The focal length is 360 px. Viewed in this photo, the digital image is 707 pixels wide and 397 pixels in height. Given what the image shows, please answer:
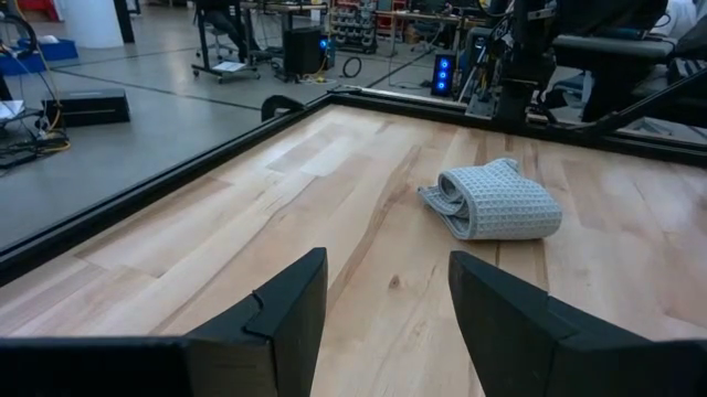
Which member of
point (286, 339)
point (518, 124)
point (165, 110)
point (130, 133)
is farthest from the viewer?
point (165, 110)

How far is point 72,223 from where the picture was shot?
0.33 meters

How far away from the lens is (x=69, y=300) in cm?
27.5

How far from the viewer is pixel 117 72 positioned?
3.00 meters

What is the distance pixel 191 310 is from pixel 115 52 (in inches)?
163.79

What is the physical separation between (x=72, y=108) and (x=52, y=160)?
0.60m

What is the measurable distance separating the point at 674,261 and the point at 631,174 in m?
0.18

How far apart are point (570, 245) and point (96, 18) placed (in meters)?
4.52

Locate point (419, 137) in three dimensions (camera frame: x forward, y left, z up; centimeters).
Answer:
(54.4, -9.5, 9.9)

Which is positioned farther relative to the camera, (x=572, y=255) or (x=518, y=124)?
(x=518, y=124)

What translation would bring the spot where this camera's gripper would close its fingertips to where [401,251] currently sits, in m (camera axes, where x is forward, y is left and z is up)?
(0.221, -0.031, -0.027)

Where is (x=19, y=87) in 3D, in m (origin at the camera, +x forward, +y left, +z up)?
(2.562, 2.438, 0.831)

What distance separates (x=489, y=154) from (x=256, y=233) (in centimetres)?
35.2

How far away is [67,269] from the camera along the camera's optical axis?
302 mm

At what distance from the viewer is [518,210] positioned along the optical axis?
0.34m

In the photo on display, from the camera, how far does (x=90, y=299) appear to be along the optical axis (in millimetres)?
278

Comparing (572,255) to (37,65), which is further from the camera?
(37,65)

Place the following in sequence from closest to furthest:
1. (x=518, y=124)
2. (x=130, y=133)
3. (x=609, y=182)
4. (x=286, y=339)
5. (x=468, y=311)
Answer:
1. (x=286, y=339)
2. (x=468, y=311)
3. (x=609, y=182)
4. (x=518, y=124)
5. (x=130, y=133)

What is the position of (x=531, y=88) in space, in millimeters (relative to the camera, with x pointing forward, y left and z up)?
(626, -309, 200)

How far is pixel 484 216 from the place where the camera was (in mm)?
331

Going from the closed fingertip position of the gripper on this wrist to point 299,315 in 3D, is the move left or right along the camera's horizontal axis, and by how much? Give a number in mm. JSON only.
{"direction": "left", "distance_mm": 22}

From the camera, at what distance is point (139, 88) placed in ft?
9.03

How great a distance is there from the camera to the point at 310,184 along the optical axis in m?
0.42

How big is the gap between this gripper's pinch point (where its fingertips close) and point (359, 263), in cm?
21.0

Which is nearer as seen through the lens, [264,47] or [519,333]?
[519,333]

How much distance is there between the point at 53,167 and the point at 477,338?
238.1 centimetres

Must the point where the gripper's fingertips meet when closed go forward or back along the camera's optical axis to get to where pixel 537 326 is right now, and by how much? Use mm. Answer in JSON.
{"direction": "back", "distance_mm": 46}
